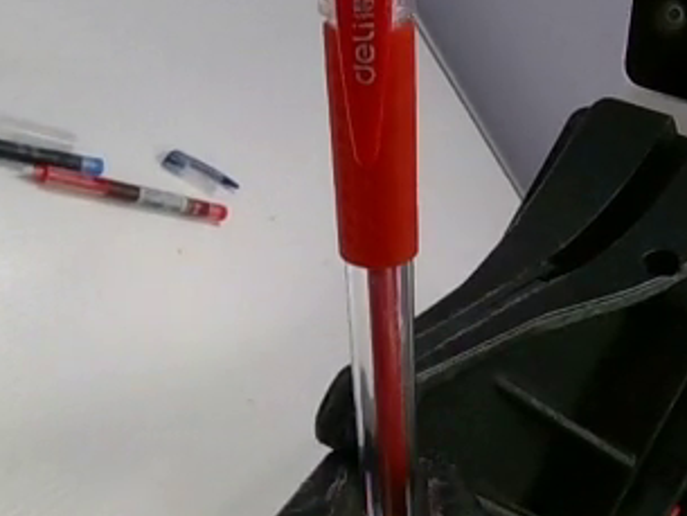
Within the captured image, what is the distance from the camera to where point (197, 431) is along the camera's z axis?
45.9cm

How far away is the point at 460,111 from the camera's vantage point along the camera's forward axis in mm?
801

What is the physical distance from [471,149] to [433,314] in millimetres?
639

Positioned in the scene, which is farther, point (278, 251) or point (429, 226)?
point (429, 226)

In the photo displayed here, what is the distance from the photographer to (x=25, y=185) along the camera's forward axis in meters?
0.460

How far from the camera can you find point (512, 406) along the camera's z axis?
167 mm

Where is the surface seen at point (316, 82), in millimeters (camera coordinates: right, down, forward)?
(-18, -126, 669)

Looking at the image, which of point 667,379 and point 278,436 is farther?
point 278,436

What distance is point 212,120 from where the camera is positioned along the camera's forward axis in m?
0.573

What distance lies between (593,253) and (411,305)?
82mm

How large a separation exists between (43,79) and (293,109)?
18.5cm

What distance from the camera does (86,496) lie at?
403 millimetres

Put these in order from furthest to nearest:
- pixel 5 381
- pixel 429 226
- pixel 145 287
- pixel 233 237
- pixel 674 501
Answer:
pixel 429 226 → pixel 233 237 → pixel 145 287 → pixel 5 381 → pixel 674 501

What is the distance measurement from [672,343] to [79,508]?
0.300 meters

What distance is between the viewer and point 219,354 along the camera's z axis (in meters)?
0.493

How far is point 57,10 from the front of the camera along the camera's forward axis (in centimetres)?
52.7

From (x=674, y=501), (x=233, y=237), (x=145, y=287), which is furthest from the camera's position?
(x=233, y=237)

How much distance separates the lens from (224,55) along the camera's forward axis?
1.996 ft

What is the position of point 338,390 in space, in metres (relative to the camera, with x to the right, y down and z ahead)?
(-0.001, 0.022, 0.143)

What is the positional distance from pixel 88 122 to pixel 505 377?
0.393 meters

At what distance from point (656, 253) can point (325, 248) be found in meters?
0.420

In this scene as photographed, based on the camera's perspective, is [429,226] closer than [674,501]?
No

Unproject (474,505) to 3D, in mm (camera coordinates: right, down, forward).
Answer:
(17, 32, 109)
